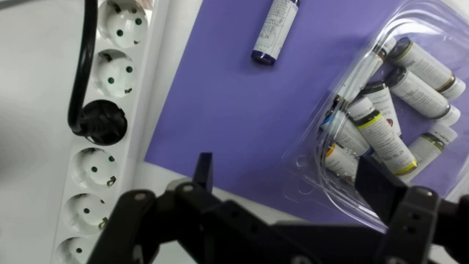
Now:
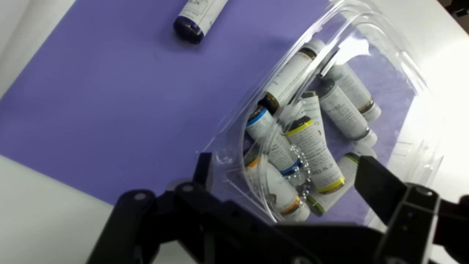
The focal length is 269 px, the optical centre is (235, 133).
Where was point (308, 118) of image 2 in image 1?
[377, 112]
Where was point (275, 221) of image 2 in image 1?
[355, 196]
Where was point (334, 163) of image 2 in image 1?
[405, 149]
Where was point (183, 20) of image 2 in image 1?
[258, 54]
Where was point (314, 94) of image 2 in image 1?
[384, 86]
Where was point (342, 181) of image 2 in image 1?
[414, 164]
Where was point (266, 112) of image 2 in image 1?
[337, 111]
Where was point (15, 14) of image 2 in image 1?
[152, 79]
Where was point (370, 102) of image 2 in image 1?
[451, 80]
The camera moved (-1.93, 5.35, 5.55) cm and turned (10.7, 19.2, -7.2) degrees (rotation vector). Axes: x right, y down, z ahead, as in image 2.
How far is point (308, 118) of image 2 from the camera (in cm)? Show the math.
Same point in image 1: (377, 112)
Lens distortion: small
Corrected for the turn = (377, 112) rotated by (-10.7, -19.2, 7.2) degrees = (275, 173)
Shift in y = 173 - 118 = 55 px
Pixels from centre = 173 - 133 = 40 px
Depth = (focal length * move down - pixels from centre * move ahead) / shift = (269 * 5.35 - 40 * 5.55) / 55 = (1439.15 - 222) / 55 = 1217.15 / 55 = 22.1 cm
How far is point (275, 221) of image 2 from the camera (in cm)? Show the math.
Same point in image 1: (355, 196)
Lens distortion: small
Corrected for the turn = (355, 196) rotated by (-10.7, -19.2, 7.2) degrees = (251, 254)
Shift in y = 254 - 221 = 33 px
Pixels from centre = 254 - 133 = 121 px
Depth = (focal length * move down - pixels from centre * move ahead) / shift = (269 * 5.35 - 121 * 5.55) / 33 = (1439.15 - 671.55) / 33 = 767.6 / 33 = 23.3 cm
